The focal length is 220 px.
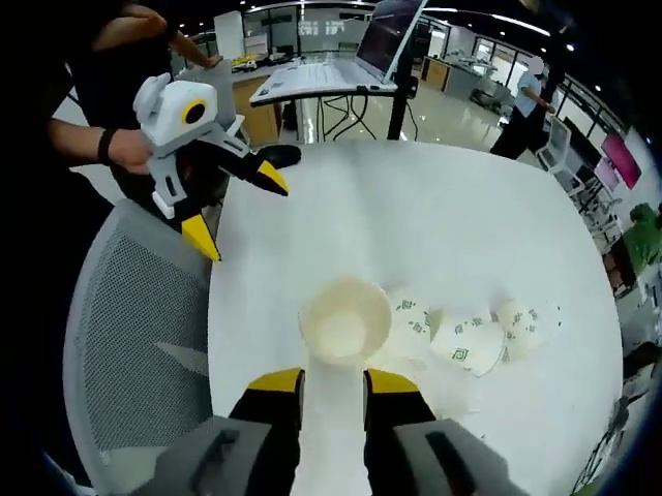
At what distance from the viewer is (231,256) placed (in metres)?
0.293

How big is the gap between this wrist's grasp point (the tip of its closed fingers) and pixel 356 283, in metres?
0.065

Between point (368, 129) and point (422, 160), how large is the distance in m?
1.712

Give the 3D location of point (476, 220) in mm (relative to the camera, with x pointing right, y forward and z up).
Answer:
(261, 328, 74)

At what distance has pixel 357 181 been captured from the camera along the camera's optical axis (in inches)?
14.44

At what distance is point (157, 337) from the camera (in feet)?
0.651

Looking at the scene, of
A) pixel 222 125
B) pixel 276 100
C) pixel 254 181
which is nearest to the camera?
pixel 254 181

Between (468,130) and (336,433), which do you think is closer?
(336,433)

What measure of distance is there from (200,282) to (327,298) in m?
0.231

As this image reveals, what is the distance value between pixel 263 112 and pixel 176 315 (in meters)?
1.670

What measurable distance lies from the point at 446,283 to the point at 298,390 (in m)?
0.254

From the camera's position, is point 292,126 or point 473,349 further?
point 292,126

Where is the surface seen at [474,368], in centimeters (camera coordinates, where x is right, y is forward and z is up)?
(14.8, 17.1, -11.3)

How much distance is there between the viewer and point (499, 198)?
36.3cm

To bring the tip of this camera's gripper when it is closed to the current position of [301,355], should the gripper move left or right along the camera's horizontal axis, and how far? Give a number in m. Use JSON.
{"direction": "left", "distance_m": 0.048}

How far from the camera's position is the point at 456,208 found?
0.341 m

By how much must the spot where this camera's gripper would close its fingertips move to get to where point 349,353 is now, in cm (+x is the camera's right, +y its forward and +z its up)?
(0.1, 3.0, -1.7)

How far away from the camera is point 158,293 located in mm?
216

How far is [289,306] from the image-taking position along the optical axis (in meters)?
0.258

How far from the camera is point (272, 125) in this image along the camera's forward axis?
4.766 ft

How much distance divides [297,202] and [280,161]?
11.5 centimetres

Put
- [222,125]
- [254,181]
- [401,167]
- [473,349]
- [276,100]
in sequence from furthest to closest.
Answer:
1. [222,125]
2. [401,167]
3. [276,100]
4. [254,181]
5. [473,349]

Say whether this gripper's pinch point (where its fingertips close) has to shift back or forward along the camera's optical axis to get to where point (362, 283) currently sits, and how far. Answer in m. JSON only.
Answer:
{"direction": "forward", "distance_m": 0.052}

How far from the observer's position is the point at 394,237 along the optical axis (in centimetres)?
30.8

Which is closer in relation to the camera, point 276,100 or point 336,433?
point 336,433

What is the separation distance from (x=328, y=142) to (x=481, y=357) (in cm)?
48.9

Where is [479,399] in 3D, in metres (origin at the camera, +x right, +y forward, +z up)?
(0.190, 0.189, -0.181)
